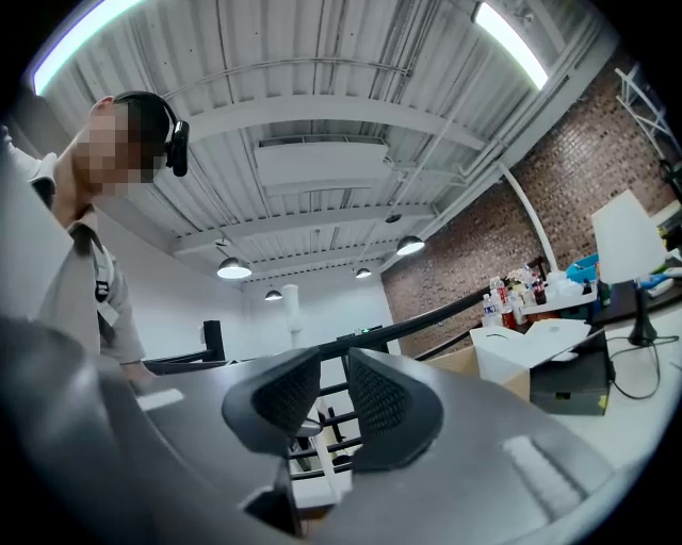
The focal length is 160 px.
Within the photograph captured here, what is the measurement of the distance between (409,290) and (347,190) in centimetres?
381.6

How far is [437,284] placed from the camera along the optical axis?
3737 millimetres

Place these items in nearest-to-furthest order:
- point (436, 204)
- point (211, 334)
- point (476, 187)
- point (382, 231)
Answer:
point (211, 334)
point (476, 187)
point (436, 204)
point (382, 231)

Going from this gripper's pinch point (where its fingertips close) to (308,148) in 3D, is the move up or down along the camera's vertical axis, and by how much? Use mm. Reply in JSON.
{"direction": "up", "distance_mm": 1258}

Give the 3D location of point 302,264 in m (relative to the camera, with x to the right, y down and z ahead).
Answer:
(-0.961, -0.109, 4.540)

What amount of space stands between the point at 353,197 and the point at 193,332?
4174mm

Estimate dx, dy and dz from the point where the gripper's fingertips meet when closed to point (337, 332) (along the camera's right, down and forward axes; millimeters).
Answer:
(65, 2315, 5559)

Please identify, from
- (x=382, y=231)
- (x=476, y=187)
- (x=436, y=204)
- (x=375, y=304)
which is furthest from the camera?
(x=375, y=304)

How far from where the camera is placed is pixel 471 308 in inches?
110.32

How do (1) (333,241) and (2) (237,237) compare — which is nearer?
(2) (237,237)

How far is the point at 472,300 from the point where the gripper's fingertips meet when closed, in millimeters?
1302

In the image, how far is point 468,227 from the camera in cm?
264.4

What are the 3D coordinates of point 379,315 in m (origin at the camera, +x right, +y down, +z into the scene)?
(1.757, 1.886, 6.130)

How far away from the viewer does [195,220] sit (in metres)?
2.21

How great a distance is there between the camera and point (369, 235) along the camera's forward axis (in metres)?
4.41

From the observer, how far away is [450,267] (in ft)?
10.72

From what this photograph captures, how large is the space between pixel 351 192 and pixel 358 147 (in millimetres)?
1122

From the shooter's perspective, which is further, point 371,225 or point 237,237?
point 371,225

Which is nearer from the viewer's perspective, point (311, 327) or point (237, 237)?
point (237, 237)

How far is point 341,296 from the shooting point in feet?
20.09

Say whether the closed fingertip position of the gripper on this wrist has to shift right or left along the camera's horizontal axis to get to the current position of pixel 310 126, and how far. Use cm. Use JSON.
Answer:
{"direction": "left", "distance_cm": 26.6}

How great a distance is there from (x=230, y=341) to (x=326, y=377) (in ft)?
11.29

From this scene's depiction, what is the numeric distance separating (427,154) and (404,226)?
2835mm

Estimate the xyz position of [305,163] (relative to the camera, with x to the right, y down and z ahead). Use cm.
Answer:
(-32.8, -113.9, 154.9)

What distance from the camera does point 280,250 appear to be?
13.408 feet

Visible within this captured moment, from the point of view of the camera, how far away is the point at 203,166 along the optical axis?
4.698 feet

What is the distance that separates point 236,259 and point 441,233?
13.750 ft
